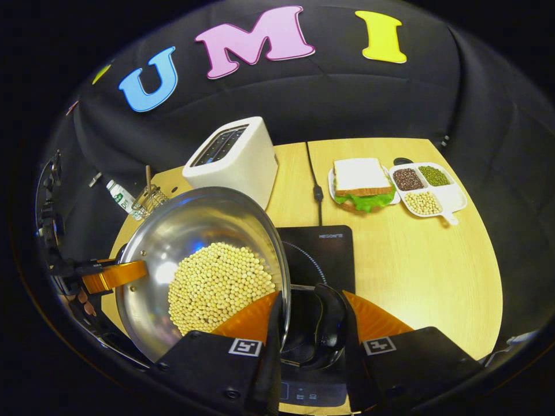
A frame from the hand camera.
(1) Work out which of the point at x=265, y=258 and the point at x=229, y=186 is closer to the camera.
Solution: The point at x=265, y=258.
(2) How much farther from the viewer is the point at x=352, y=267 than the point at x=270, y=341?
Solution: 148 mm.
(3) Depth-wise, the point at x=308, y=272 or the point at x=258, y=228: which comes first?
Solution: The point at x=258, y=228.
